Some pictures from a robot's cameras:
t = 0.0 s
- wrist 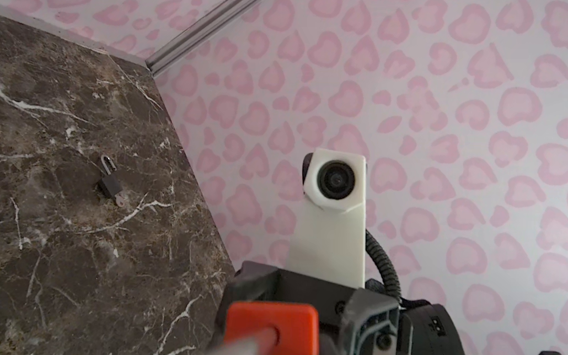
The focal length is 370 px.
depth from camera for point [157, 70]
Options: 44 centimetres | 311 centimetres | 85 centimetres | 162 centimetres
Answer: 85 centimetres
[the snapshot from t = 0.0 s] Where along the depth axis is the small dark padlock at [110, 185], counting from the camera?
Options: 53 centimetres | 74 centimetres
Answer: 53 centimetres
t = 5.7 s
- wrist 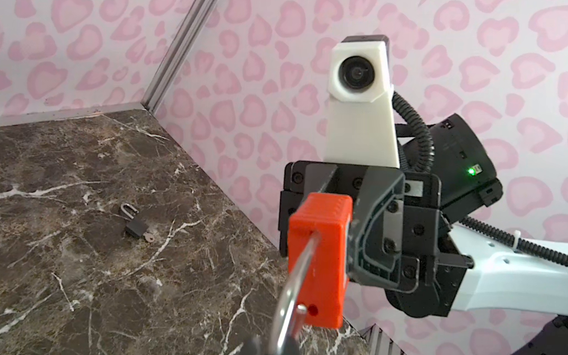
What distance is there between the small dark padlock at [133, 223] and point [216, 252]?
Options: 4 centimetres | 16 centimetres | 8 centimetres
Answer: 16 centimetres
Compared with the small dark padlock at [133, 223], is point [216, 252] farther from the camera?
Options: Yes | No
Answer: Yes
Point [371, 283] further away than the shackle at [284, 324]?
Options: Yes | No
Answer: Yes
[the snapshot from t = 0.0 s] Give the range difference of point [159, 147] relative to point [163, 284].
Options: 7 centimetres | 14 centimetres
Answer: 14 centimetres
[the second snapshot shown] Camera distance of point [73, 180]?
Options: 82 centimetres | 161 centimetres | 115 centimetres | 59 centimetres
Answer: 59 centimetres
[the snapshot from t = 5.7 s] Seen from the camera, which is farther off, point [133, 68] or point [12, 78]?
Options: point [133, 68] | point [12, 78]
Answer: point [133, 68]
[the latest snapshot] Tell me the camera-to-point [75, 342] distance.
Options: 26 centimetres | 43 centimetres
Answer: 43 centimetres
